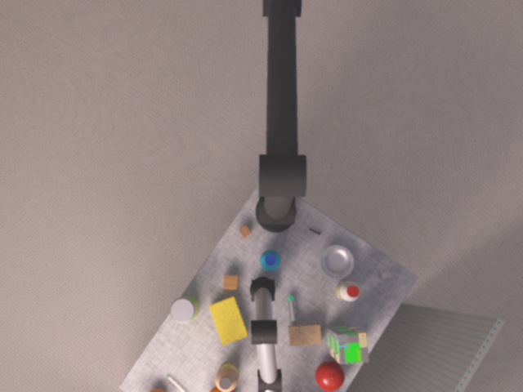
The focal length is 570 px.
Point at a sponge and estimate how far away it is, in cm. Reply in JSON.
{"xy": [228, 320], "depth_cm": 153.3}
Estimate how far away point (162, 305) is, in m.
2.475
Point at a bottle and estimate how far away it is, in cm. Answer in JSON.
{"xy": [348, 291], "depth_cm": 144.1}
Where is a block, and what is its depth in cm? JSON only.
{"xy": [230, 282], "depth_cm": 155.0}
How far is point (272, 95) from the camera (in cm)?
122.8
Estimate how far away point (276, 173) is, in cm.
111.9
